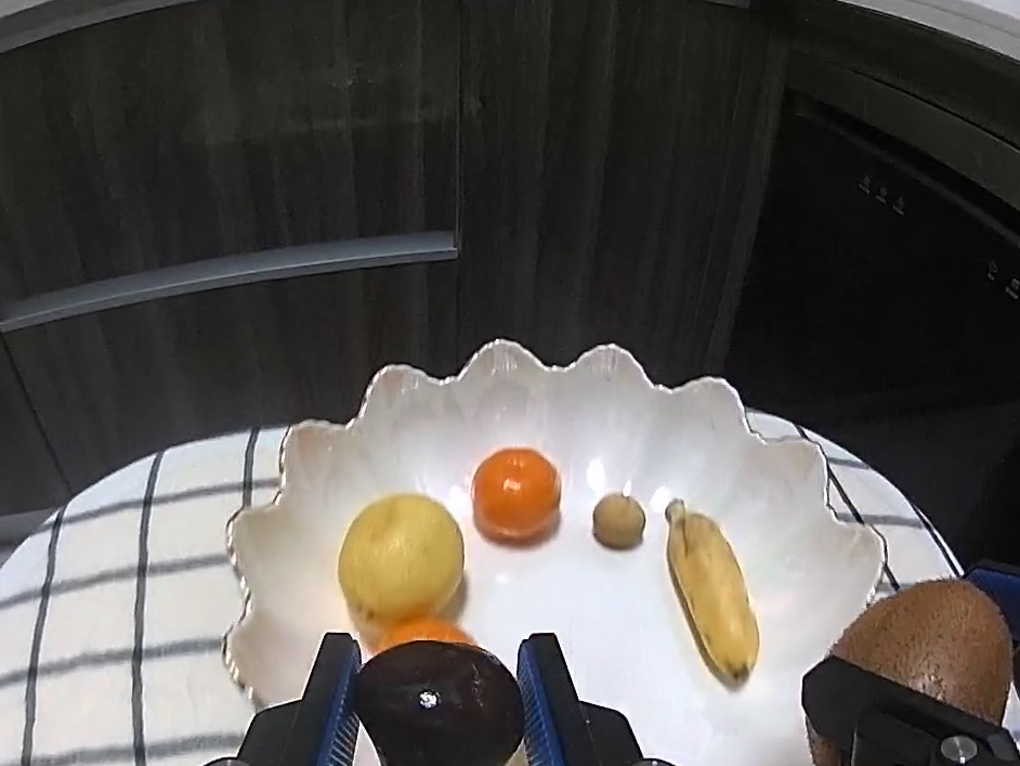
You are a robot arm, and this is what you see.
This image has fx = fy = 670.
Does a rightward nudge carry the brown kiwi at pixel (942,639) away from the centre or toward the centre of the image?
away from the centre
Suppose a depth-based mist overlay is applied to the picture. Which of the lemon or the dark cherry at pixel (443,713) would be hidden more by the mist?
the lemon
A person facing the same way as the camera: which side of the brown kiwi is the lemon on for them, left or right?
left
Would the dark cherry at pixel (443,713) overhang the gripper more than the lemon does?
no
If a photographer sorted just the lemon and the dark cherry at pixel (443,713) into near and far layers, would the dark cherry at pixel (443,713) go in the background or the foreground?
the foreground
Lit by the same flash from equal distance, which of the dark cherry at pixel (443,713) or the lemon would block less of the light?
the dark cherry
